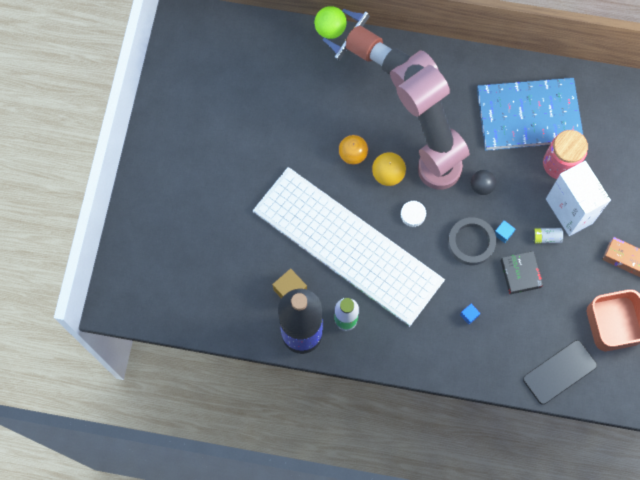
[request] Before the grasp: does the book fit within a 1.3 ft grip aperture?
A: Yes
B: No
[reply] A
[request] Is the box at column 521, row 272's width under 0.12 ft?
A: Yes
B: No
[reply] B
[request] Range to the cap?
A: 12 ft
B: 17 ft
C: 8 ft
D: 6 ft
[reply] C
